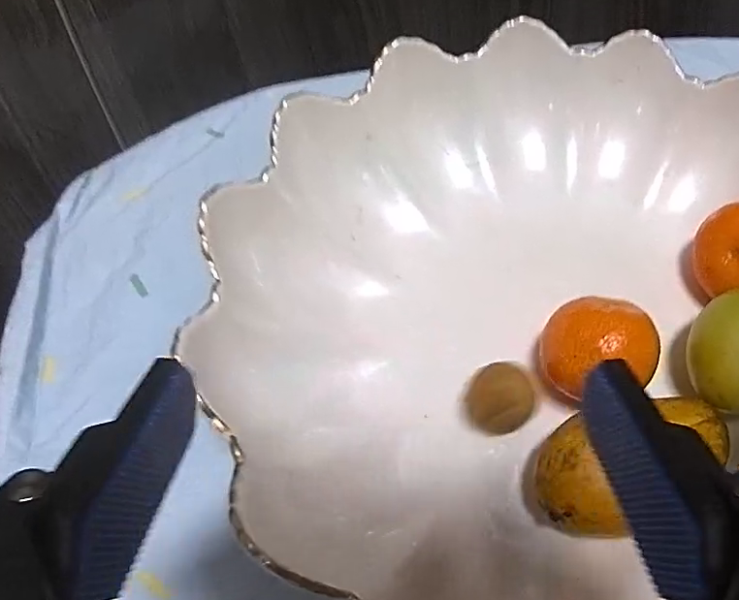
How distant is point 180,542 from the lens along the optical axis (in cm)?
21.2

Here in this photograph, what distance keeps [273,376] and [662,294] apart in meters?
0.171

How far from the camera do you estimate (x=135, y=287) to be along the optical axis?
281 millimetres

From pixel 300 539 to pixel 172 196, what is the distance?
0.216m

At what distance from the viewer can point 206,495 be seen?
0.223 meters

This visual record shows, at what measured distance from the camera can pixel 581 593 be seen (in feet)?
0.583

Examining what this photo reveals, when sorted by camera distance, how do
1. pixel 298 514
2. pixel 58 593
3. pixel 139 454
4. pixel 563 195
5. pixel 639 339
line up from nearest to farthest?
pixel 58 593 < pixel 139 454 < pixel 298 514 < pixel 639 339 < pixel 563 195

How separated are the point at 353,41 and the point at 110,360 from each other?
1.130 feet

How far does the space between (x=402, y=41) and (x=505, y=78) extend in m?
0.054

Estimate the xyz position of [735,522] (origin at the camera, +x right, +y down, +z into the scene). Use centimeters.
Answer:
(5.0, 3.3, 6.8)

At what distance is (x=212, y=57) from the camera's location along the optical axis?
1.294 feet

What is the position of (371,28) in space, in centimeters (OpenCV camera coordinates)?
(0.1, -23.3, 47.7)

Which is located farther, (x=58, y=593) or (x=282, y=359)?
(x=282, y=359)

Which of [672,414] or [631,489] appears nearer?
[631,489]

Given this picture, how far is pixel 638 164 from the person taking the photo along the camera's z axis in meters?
0.268

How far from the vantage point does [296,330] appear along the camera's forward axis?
23.2 cm

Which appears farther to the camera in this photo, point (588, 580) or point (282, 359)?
point (282, 359)

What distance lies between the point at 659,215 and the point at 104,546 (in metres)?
0.272

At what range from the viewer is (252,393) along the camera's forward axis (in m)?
0.198

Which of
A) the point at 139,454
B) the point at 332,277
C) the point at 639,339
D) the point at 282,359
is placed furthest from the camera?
the point at 332,277

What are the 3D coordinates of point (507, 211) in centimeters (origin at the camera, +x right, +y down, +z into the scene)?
(6.7, -4.2, 27.9)

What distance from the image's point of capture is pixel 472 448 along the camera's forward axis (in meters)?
0.220
